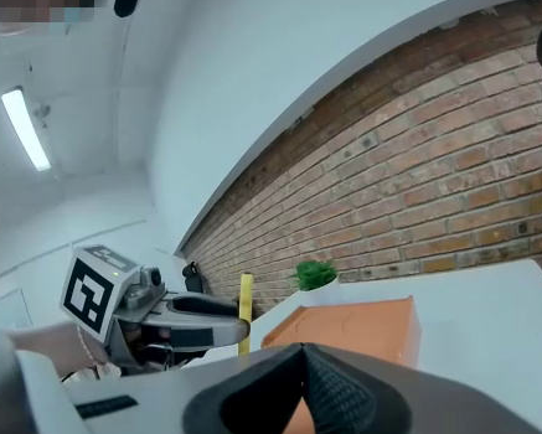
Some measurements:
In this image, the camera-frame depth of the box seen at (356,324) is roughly 24 cm.
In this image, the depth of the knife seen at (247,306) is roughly 19 cm.
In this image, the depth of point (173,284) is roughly 278 cm.
